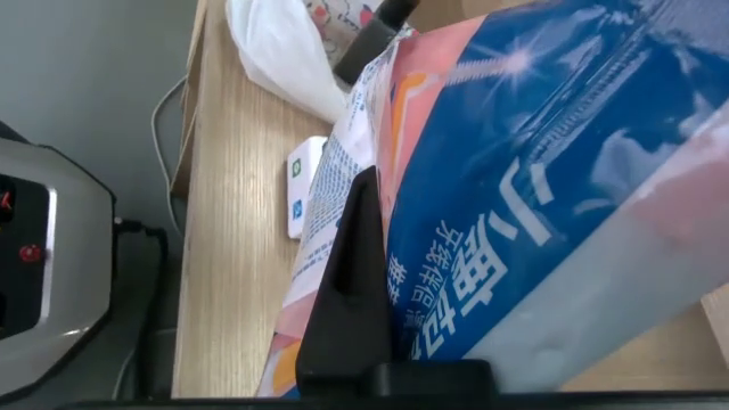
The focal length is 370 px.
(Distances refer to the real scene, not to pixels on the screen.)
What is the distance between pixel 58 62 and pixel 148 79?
208 mm

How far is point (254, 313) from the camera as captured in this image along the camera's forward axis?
331 millimetres

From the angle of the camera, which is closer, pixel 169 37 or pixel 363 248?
pixel 363 248

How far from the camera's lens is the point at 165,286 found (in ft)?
2.999

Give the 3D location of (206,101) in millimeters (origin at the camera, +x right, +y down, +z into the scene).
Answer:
(-157, -103, 374)

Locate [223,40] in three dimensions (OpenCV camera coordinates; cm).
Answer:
(-15.4, -18.1, 41.1)

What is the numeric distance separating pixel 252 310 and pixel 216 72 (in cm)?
24.8

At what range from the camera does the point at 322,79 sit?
0.398m

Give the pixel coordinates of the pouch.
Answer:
(547,194)

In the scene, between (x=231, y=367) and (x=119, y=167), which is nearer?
(x=231, y=367)

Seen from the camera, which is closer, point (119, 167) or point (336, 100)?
point (336, 100)

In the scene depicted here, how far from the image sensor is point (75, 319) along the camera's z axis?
2.187 ft

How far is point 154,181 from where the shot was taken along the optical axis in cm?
99.2

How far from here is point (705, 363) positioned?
28.2 cm

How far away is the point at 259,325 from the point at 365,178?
0.887ft

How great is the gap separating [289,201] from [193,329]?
0.471 ft

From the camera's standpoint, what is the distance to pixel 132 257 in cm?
90.9

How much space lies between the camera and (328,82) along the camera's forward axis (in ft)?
1.313
